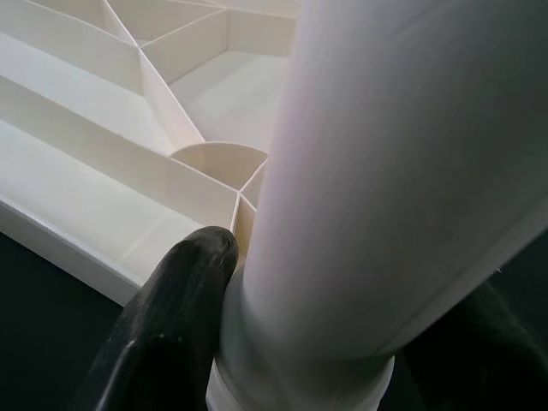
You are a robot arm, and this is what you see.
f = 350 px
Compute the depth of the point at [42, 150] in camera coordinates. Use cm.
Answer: 19.3cm, roughly.
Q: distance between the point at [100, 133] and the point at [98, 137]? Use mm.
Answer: That's roughly 3mm.
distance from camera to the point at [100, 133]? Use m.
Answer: Roughly 0.175m.
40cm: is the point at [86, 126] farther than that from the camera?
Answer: no
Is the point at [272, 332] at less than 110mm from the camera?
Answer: yes
